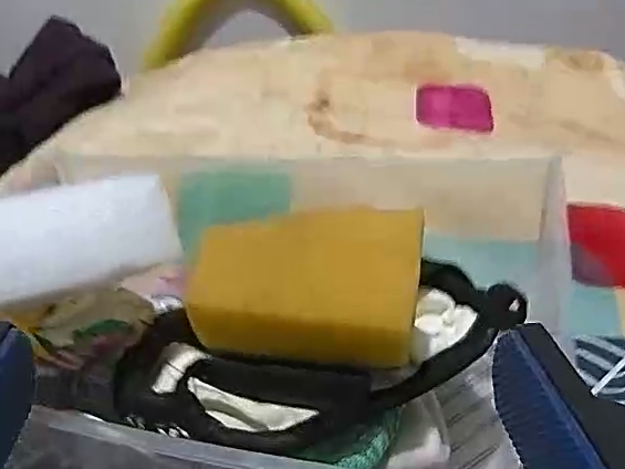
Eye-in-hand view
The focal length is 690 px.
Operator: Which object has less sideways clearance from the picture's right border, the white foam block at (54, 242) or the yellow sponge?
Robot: The yellow sponge.
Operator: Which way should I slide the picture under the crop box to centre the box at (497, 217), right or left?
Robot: Left.
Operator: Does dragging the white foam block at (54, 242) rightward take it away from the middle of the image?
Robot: No.
